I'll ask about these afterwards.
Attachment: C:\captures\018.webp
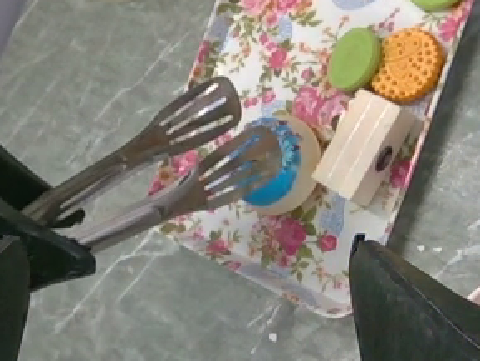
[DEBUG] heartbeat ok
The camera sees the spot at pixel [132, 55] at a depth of six hundred sixteen millimetres.
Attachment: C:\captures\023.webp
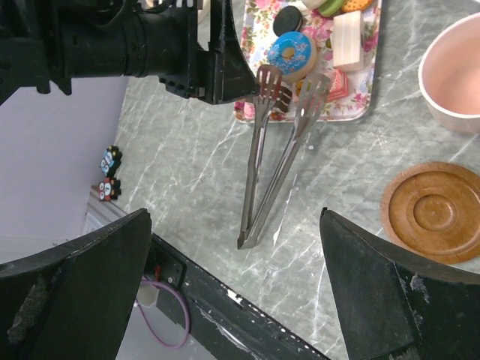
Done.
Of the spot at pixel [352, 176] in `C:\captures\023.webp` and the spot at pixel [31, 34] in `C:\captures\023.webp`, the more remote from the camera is the spot at pixel [352, 176] in `C:\captures\023.webp`.
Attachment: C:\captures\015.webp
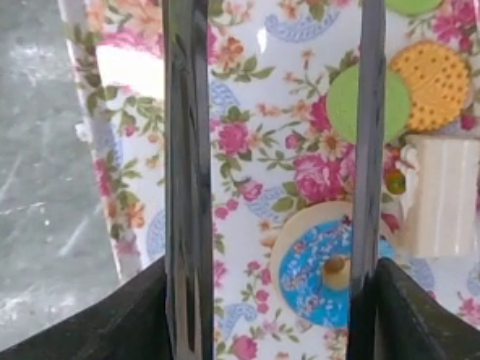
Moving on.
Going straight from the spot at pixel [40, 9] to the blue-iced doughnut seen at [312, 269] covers one hundred ninety-three millimetres.
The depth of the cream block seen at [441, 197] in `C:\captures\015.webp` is three hundred thirty millimetres.
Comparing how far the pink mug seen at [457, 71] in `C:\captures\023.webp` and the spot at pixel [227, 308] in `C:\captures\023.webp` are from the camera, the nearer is the pink mug seen at [457, 71] in `C:\captures\023.webp`.
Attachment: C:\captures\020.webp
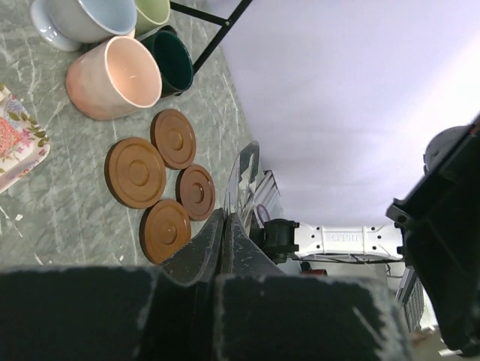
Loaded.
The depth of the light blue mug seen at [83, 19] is three hundred sixteen millimetres.
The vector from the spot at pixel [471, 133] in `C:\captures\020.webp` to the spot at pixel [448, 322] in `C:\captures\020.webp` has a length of one hundred nine millimetres.
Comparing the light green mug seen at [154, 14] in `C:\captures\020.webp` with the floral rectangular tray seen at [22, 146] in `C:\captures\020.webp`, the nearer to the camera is the floral rectangular tray.
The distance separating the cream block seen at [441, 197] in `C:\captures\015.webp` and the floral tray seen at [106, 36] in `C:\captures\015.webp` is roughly one hundred ninety-four millimetres.
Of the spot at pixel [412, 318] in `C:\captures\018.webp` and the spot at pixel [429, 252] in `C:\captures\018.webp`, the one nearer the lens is the spot at pixel [412, 318] in `C:\captures\018.webp`.
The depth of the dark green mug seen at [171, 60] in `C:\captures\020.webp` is four hundred sixty-nine millimetres.
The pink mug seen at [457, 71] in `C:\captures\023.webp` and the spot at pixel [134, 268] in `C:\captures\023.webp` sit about three hundred fifty-seven millimetres from each other.
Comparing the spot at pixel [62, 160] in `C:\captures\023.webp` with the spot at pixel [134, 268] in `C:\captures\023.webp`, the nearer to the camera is the spot at pixel [134, 268] in `C:\captures\023.webp`.
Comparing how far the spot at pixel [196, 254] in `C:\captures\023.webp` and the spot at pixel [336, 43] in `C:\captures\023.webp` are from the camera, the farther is the spot at pixel [196, 254] in `C:\captures\023.webp`.
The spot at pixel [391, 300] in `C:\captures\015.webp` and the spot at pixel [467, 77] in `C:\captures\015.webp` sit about two hundred fifty-eight millimetres from each other.
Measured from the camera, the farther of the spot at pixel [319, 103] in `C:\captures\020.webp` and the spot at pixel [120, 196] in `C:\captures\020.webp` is the spot at pixel [319, 103] in `C:\captures\020.webp`.
